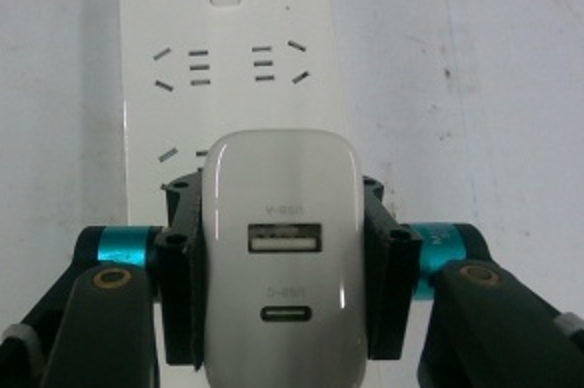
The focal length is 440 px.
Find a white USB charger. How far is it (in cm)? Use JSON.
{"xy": [283, 279], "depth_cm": 9.4}
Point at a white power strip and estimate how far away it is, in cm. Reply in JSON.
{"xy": [243, 83], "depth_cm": 17.0}
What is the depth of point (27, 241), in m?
0.185
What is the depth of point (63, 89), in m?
0.198
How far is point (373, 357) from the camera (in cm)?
9.5
